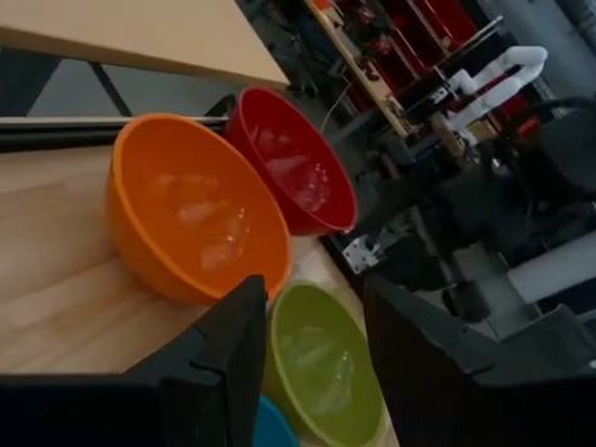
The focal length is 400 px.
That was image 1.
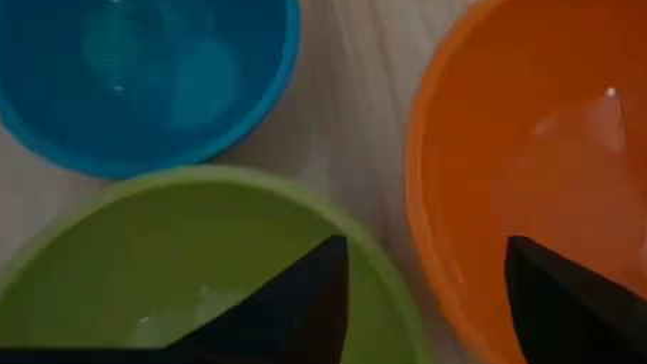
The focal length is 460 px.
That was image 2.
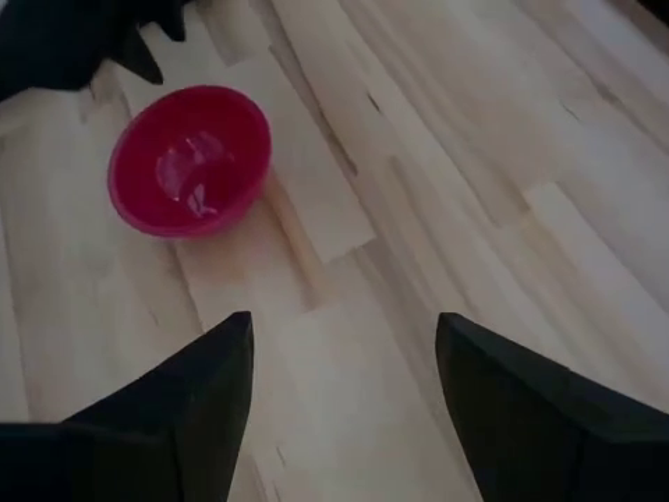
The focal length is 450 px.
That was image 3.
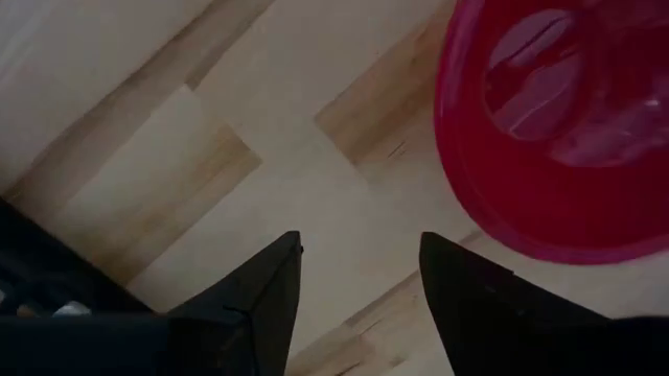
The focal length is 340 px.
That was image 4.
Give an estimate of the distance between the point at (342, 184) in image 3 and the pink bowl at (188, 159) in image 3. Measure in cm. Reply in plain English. Somewhere around 12 cm.
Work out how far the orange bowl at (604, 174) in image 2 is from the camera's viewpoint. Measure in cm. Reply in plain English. Depth: 26 cm.
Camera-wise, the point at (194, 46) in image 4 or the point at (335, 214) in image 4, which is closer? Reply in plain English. The point at (194, 46) in image 4 sits closer.
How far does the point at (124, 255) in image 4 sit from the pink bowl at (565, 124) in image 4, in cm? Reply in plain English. Estimated: 22 cm.
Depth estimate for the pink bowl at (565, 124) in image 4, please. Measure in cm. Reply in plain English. The camera is 15 cm from the pink bowl at (565, 124) in image 4.
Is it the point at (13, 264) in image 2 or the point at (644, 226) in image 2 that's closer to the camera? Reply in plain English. The point at (13, 264) in image 2 is nearer.
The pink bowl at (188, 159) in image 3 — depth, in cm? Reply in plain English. 35 cm.
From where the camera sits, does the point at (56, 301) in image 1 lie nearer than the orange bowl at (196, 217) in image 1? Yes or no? Yes
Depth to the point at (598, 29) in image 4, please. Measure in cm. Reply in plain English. About 14 cm.
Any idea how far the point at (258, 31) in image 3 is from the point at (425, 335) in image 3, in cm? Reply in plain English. It's about 31 cm.
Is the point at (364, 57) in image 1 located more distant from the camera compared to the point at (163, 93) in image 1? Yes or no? Yes
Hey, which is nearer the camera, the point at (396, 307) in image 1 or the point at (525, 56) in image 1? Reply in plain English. It looks like the point at (396, 307) in image 1 is nearer.
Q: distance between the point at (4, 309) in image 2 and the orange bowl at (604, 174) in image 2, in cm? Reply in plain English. It comes to 31 cm.
